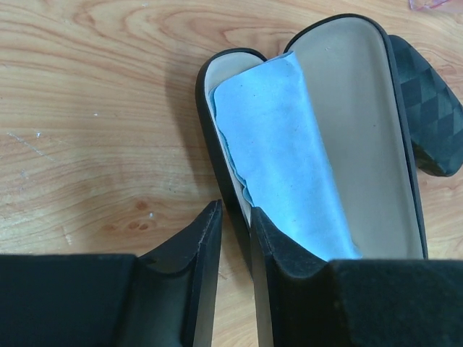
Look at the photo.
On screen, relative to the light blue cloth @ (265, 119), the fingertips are lower.
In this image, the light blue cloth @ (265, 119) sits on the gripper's right.
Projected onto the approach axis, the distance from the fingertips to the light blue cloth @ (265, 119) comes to 4.4 cm.
